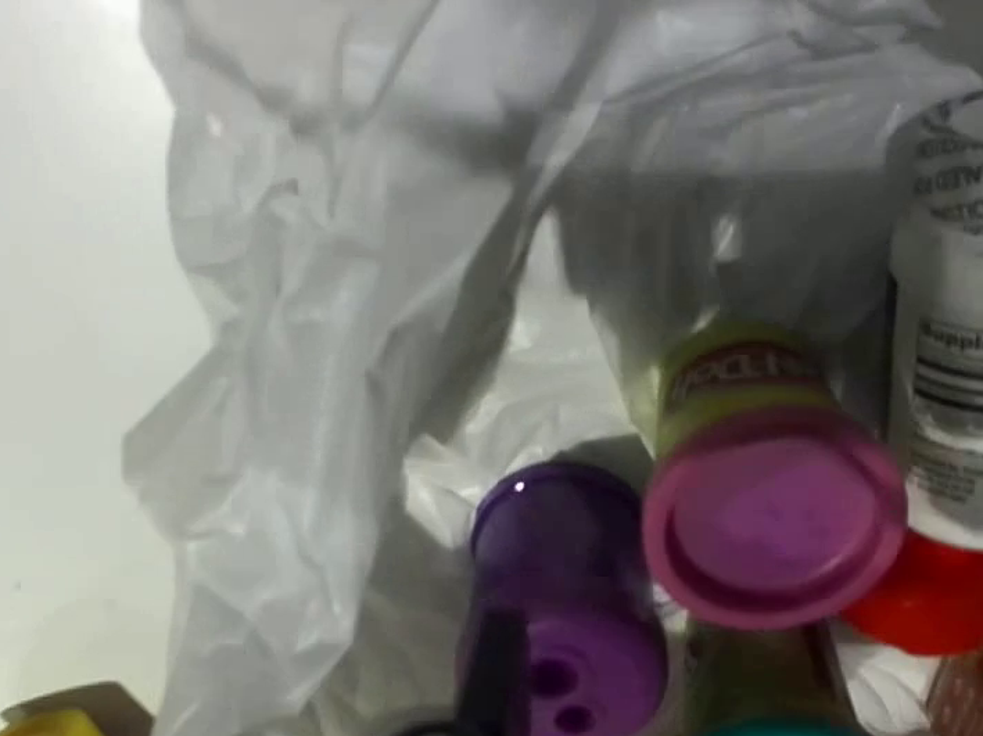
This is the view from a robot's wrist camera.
1. Would pushing the magenta lid @ 771,524 to the right, as seen from the camera, move it toward the red lid @ 937,605?
Yes
2. If the magenta lid @ 771,524 and the red lid @ 937,605 were both pushed leftward across the camera's view, which of the red lid @ 937,605 or the magenta lid @ 771,524 would be in the lead?
The magenta lid
